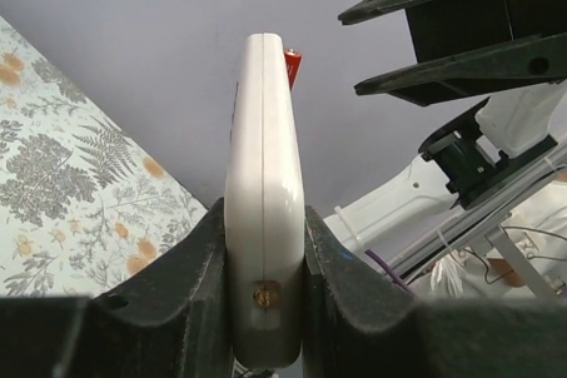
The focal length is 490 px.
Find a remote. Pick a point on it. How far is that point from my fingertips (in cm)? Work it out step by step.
Where the fingertips would meet: pixel (267, 211), depth ≈ 14.9 cm
Remote: pixel (263, 160), depth ≈ 10.6 cm
Forward = object depth − fingertip depth = 10.6 − 14.9 = -4.3 cm
Right of the fingertips ≈ 0.0 cm
Down from the fingertips ≈ -1.6 cm
Straight-line distance = √(forward² + right² + down²) = √((-4.3)² + 0.0² + (-1.6)²) = 4.6 cm
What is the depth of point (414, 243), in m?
0.829
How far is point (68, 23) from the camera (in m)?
0.748
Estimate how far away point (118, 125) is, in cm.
79.5
